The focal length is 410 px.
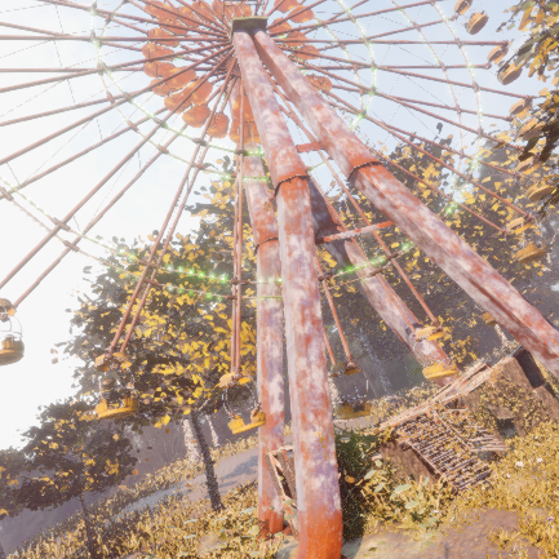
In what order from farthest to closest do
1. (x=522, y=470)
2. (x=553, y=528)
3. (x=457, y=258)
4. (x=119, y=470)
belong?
(x=119, y=470) > (x=457, y=258) > (x=522, y=470) > (x=553, y=528)

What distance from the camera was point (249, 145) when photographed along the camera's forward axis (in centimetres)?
2730

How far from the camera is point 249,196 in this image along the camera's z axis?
86.3 ft

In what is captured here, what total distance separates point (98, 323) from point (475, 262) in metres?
24.2

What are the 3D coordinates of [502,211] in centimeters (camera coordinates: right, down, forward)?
(2508, -753, 4707)

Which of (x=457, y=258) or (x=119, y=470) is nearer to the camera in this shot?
(x=457, y=258)

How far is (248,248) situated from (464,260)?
127 ft

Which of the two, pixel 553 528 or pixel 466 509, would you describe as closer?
pixel 553 528

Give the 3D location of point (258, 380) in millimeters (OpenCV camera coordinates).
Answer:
(-1169, 5751, 23022)

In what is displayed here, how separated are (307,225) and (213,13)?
57.2 feet

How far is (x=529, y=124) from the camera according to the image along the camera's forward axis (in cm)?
3107

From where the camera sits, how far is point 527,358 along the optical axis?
69.7ft

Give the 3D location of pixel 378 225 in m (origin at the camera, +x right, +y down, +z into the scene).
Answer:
(5.09, -2.71, 21.44)

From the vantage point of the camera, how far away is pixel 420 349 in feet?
83.9

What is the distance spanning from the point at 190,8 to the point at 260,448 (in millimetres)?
26884

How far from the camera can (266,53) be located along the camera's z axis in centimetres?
2529

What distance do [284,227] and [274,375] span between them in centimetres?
846

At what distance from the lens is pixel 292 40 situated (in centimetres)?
2811

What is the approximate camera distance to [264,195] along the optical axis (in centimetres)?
2635

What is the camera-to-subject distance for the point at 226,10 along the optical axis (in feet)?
101

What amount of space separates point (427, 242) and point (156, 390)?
18270mm

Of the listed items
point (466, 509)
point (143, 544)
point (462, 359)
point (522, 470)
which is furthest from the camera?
point (462, 359)

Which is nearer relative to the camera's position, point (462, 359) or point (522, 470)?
point (522, 470)
